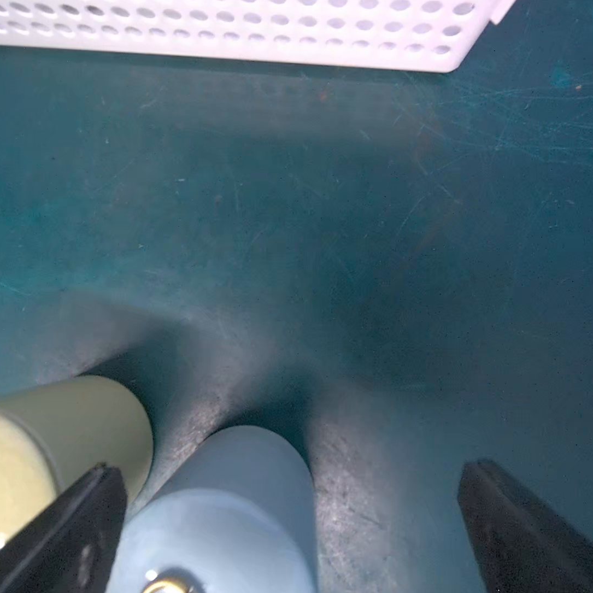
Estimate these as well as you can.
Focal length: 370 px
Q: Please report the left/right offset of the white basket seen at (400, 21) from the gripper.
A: For the white basket seen at (400, 21): 58 mm to the right.
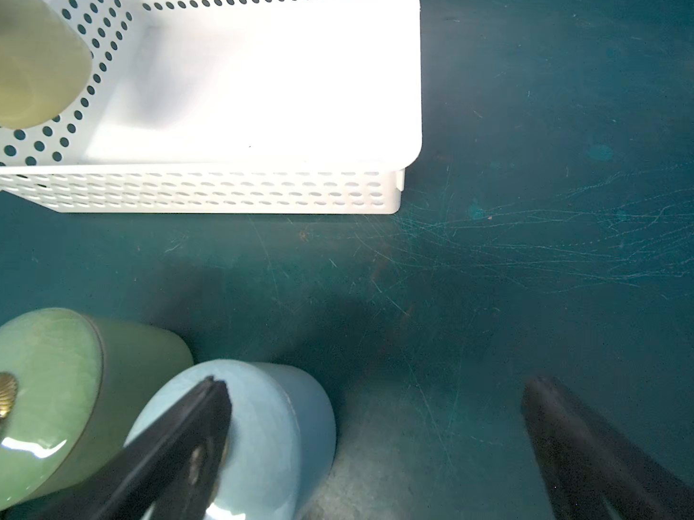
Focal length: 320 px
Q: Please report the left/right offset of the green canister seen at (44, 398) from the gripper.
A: For the green canister seen at (44, 398): 152 mm to the left.
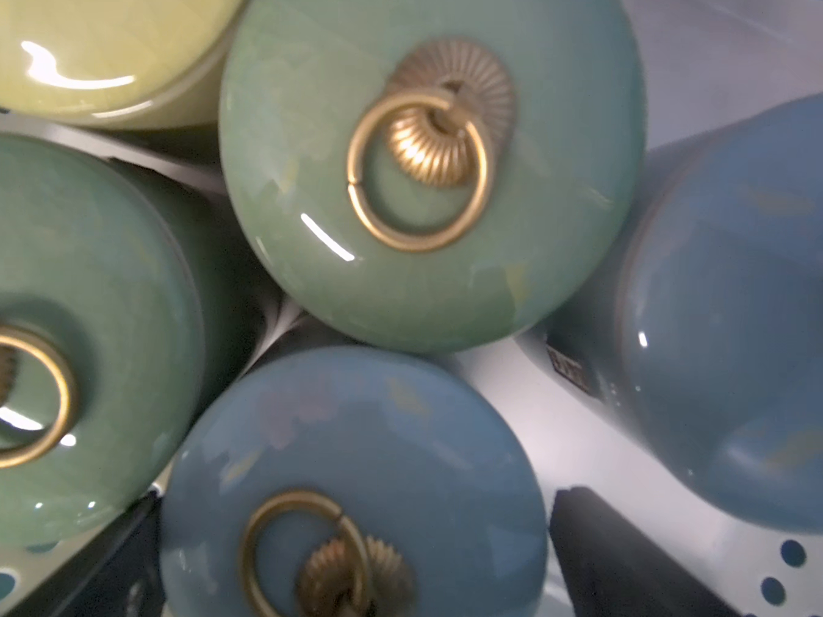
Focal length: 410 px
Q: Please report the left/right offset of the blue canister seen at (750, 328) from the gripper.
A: For the blue canister seen at (750, 328): 71 mm to the right.
